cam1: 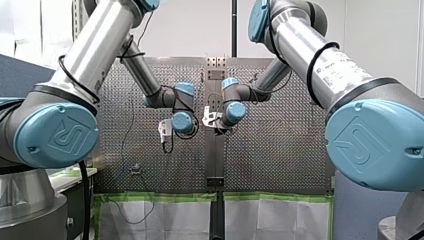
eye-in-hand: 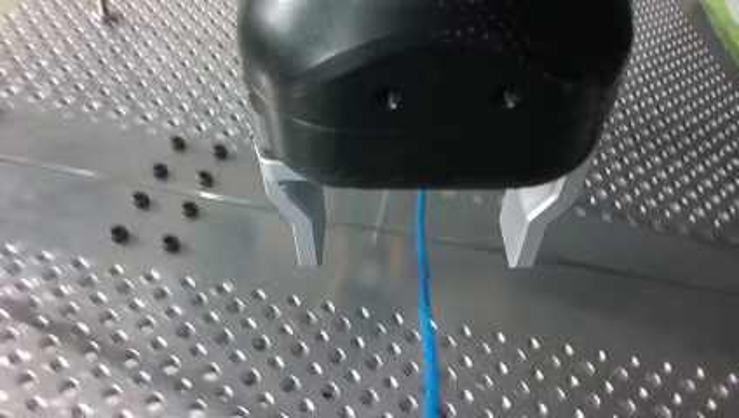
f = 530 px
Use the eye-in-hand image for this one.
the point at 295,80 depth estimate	7.6 centimetres
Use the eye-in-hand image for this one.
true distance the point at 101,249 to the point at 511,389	24.2 centimetres
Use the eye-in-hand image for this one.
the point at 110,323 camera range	27.5 centimetres
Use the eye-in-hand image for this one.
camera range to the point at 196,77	44.0 centimetres
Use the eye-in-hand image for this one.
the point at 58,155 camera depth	35.2 centimetres
